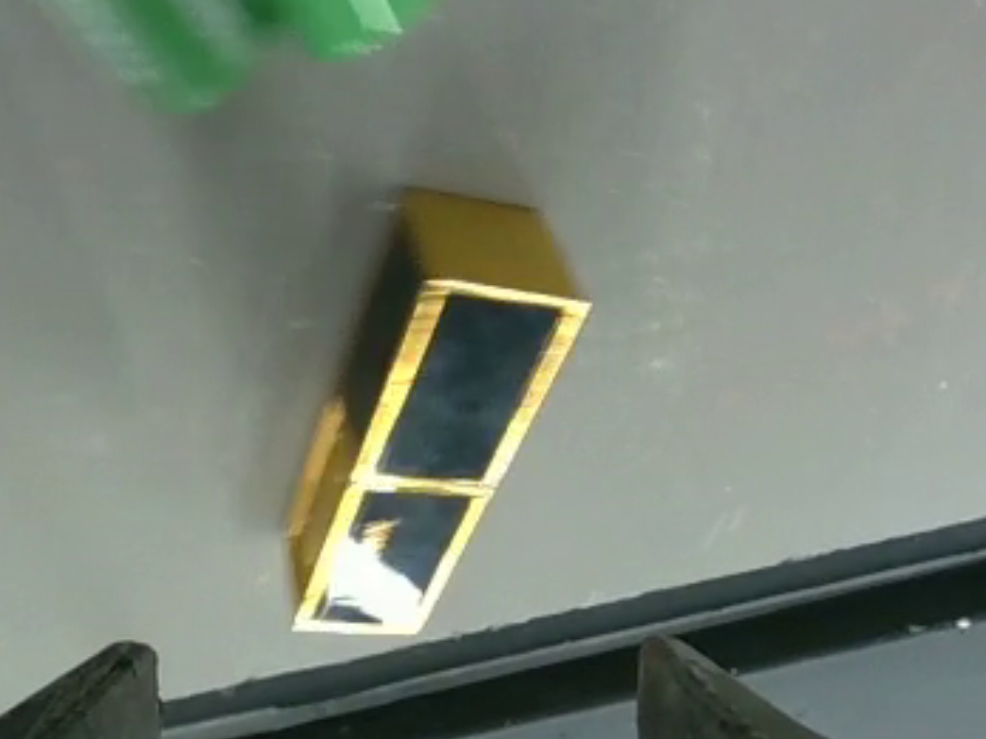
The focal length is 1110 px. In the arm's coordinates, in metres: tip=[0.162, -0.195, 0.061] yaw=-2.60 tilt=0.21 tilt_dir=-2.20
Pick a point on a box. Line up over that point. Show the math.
Box: at (474, 310)
Where the gripper would land: (354, 501)
Offset right in the picture: about 0.017 m
Offset up in the picture: about 0.034 m
Picture right, in the arm's axes = (cos(yaw), sin(yaw)) = (cos(-2.60), sin(-2.60)) = (-0.857, -0.516)
Picture up, in the arm's axes = (-sin(yaw), cos(yaw)) = (0.516, -0.857)
Move = offset right * picture right + offset up * picture up = 0.017 * (-0.857, -0.516) + 0.034 * (0.516, -0.857) = (0.003, -0.038) m
Target = tip + move = (0.162, -0.195) + (0.003, -0.038) = (0.165, -0.233) m
Distance to move = sqrt(0.003^2 + (-0.038)^2) = 0.038 m
Lined up before the move (within 0.02 m)? 0.038 >= 0.02, so no
